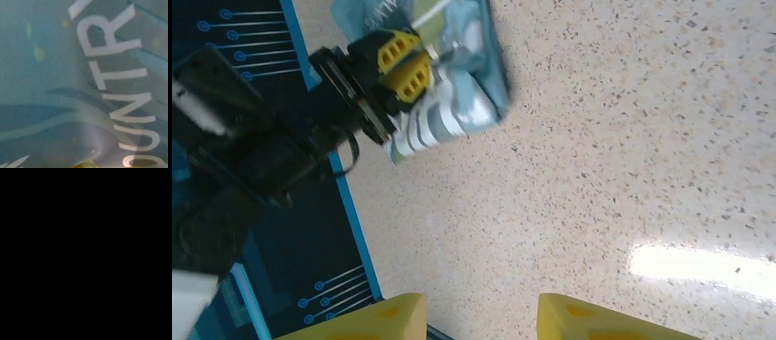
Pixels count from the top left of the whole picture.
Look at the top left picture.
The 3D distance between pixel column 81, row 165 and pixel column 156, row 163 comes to 2.7 cm.
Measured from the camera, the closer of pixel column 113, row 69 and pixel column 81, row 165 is pixel column 113, row 69.
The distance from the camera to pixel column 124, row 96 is 6.7 cm.
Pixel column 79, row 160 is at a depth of 8.1 cm.
